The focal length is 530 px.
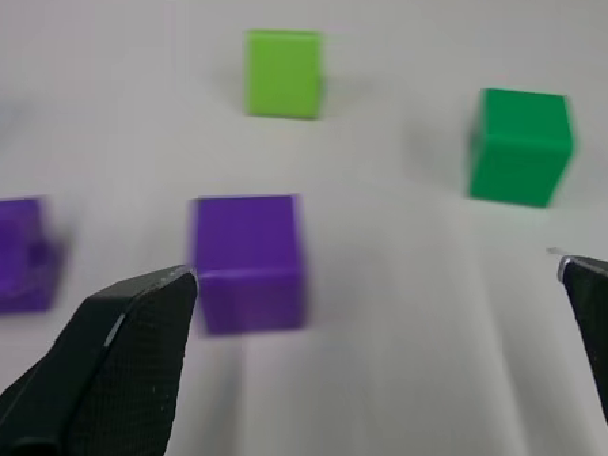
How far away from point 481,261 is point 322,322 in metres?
0.059

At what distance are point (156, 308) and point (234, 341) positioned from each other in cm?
7.7

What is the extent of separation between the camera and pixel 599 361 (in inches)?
3.44

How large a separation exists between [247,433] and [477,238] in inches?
3.98

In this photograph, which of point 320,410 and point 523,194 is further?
point 523,194

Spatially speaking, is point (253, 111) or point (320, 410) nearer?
point (320, 410)

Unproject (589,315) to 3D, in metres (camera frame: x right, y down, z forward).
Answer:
(0.051, 0.015, 0.091)

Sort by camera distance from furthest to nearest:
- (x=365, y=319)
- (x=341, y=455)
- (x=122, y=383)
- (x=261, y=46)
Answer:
1. (x=261, y=46)
2. (x=365, y=319)
3. (x=341, y=455)
4. (x=122, y=383)

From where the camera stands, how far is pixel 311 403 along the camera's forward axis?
0.473 ft

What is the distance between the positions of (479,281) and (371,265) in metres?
0.036

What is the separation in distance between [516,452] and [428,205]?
0.090 meters

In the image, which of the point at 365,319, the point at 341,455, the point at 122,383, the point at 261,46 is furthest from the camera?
the point at 261,46

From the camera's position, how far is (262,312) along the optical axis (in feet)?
0.488

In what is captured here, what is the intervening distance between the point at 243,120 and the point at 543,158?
118 mm

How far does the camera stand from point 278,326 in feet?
0.510

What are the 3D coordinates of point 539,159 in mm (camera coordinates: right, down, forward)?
(79, -23, 175)

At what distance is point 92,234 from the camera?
18.2cm

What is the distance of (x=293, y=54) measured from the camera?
20.5 centimetres

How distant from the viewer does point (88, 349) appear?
0.066 metres

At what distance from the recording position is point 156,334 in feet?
0.270

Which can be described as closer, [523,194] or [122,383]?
[122,383]

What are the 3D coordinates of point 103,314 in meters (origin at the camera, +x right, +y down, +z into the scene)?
(-0.027, 0.012, 0.072)

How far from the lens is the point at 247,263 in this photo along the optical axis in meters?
0.138
